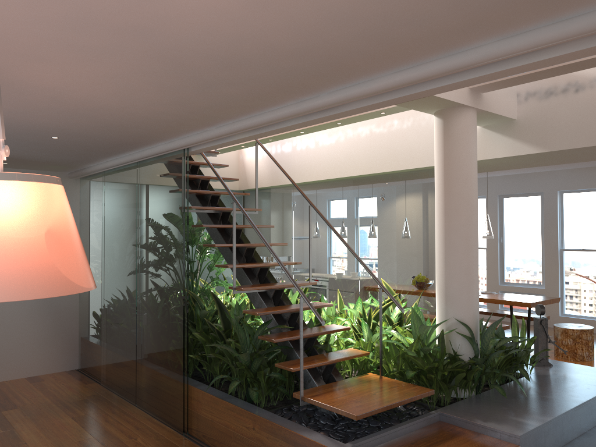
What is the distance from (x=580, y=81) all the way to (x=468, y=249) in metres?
1.60

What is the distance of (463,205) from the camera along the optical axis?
397cm

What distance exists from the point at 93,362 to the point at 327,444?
371 centimetres

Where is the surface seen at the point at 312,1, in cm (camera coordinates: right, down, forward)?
(5, -72, 168)

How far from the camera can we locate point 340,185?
6.28 metres

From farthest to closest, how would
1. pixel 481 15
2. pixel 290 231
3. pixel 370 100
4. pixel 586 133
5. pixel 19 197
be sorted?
pixel 290 231
pixel 586 133
pixel 370 100
pixel 481 15
pixel 19 197

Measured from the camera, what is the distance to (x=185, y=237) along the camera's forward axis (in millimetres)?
4185

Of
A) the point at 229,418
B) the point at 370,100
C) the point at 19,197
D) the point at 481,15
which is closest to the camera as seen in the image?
the point at 19,197

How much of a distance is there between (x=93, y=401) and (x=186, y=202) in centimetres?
229

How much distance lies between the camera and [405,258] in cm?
552

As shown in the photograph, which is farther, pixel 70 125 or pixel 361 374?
pixel 361 374

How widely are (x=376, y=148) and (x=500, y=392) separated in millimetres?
2884

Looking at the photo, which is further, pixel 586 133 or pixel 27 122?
pixel 586 133

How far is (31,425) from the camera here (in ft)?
14.2

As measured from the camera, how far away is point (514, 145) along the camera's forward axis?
4.46 meters

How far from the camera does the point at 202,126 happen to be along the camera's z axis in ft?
11.7

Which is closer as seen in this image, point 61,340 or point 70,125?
point 70,125

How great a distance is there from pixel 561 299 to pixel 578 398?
551 centimetres

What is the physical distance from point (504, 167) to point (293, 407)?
3.24m

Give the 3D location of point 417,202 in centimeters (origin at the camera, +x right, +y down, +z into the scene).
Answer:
(125, -22, 541)

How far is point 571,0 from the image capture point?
168 centimetres

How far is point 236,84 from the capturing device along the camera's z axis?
260cm

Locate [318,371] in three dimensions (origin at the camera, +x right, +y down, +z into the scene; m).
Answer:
(0.15, 1.08, 3.76)
